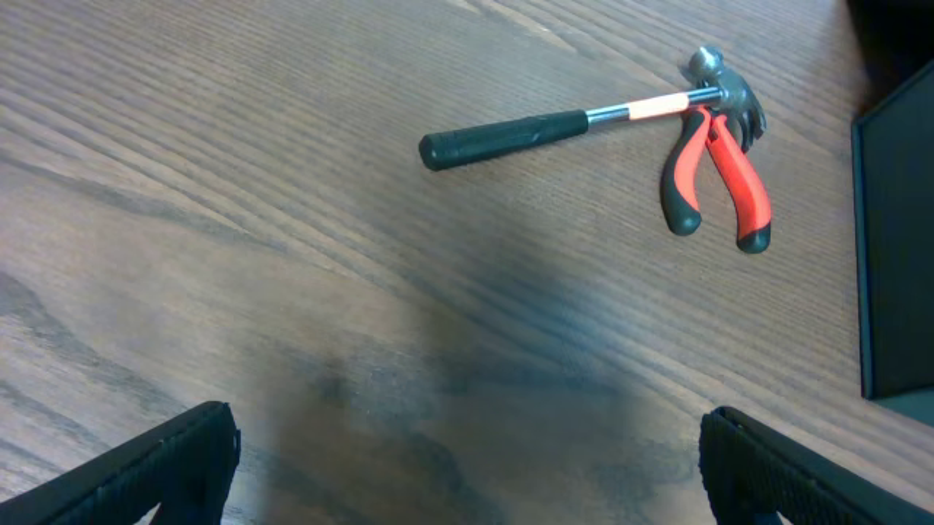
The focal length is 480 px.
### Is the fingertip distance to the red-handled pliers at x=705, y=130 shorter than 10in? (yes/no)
yes

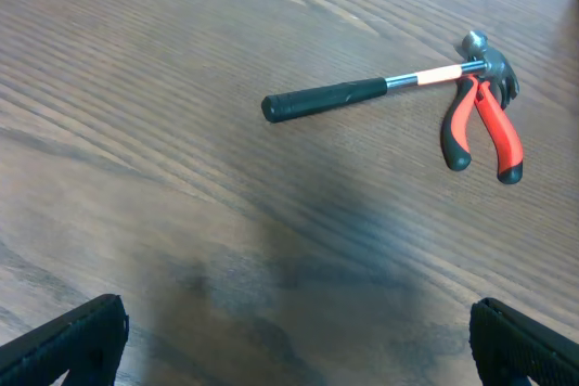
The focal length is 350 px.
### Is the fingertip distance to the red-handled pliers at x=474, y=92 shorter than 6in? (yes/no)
no

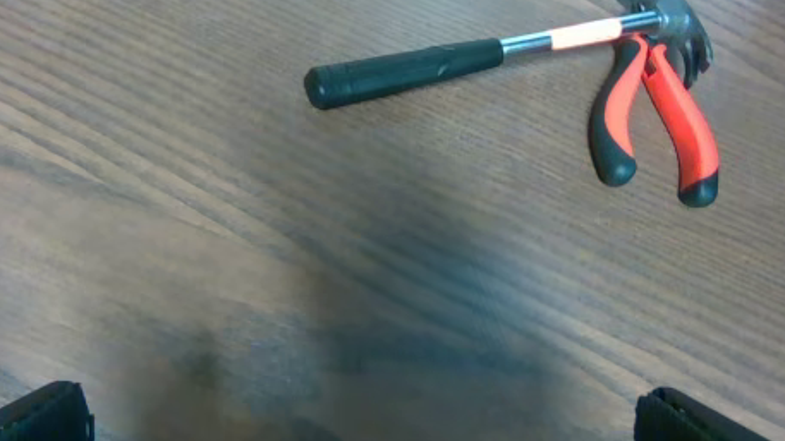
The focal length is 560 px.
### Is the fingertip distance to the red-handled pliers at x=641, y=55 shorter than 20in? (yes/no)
yes

